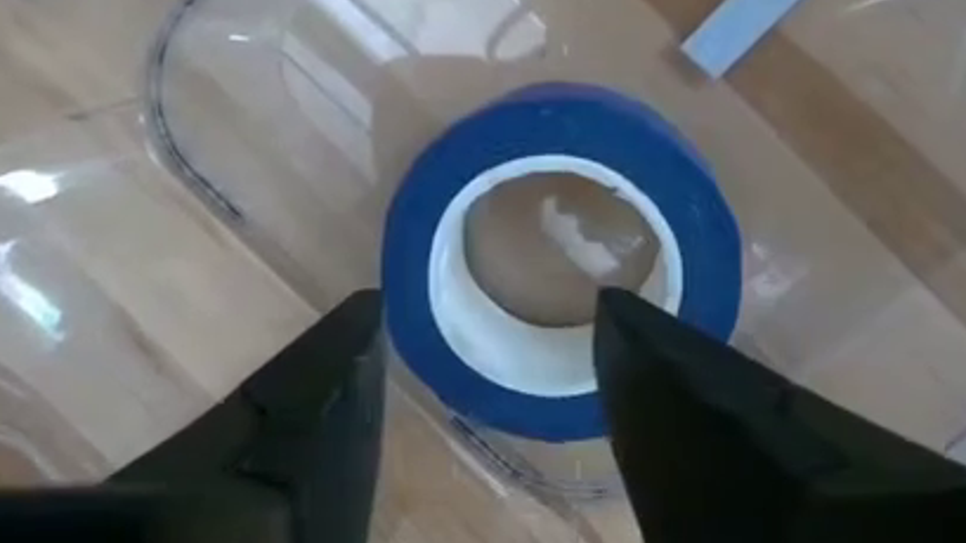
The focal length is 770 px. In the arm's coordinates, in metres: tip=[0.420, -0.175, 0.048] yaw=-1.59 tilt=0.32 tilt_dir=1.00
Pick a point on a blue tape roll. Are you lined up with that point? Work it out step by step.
Blue tape roll: pixel (572, 119)
Spot straight below the gripper: (543, 240)
Offset right in the picture ≈ 0.006 m
Offset up in the picture ≈ 0.026 m
Picture right, in the arm's axes = (cos(yaw), sin(yaw)) = (cos(-1.59), sin(-1.59)) = (-0.019, -1.000)
Picture up, in the arm's axes = (-sin(yaw), cos(yaw)) = (1.000, -0.019)
Move = offset right × picture right + offset up × picture up = 0.006 × (-0.019, -1.000) + 0.026 × (1.000, -0.019) = (0.026, -0.006) m
New position = tip + move = (0.420, -0.175) + (0.026, -0.006) = (0.446, -0.181) m
Length of the move = √(0.026² + (-0.006)²) = 0.027 m
Lined up (within 0.02 m)? 0.027 ≥ 0.02, so no
